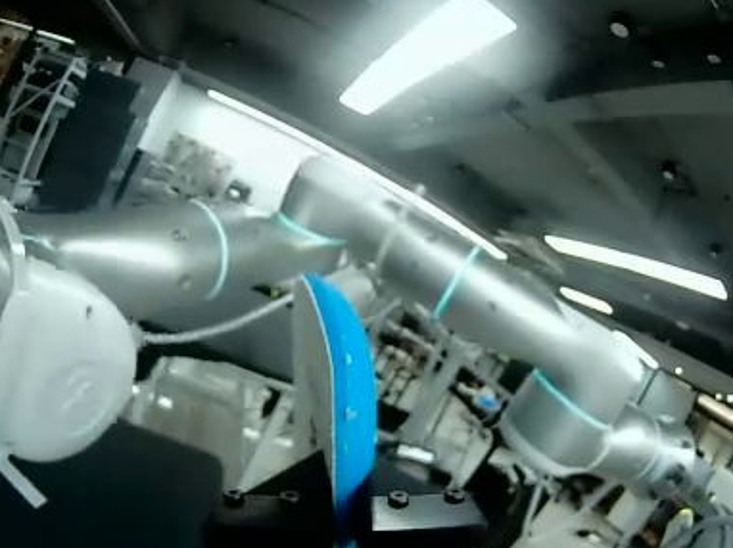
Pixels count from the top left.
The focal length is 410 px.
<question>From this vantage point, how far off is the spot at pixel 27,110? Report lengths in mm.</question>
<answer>It's about 2597 mm away.</answer>
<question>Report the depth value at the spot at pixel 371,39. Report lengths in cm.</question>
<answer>Somewhere near 329.3 cm.</answer>
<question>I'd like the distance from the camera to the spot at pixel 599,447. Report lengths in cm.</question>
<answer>The depth is 42.9 cm.</answer>
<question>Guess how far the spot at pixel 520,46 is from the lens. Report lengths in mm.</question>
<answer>About 2513 mm from the camera.</answer>
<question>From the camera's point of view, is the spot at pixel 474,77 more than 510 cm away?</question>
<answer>No.</answer>
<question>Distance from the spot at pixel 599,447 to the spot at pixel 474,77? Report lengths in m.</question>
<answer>About 3.557 m apart.</answer>
